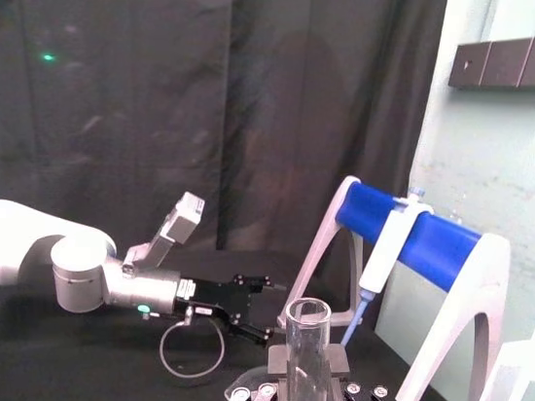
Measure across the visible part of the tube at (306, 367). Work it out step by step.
Physical span ~ 1.6 cm
Edge pixels: (286, 368), (330, 367)
Span in the image = sqrt((330 - 286)**2 + (368 - 367)**2) = 44 px
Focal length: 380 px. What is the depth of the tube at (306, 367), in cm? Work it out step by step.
Distance from the camera = focal length * physical span / span in the image = 380 * 1.6 / 44 = 13.8 cm
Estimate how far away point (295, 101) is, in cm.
89.1
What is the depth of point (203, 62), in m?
0.780
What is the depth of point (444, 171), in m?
0.919
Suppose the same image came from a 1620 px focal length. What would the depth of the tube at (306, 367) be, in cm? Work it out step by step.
Distance from the camera = focal length * physical span / span in the image = 1620 * 1.6 / 44 = 58.9 cm
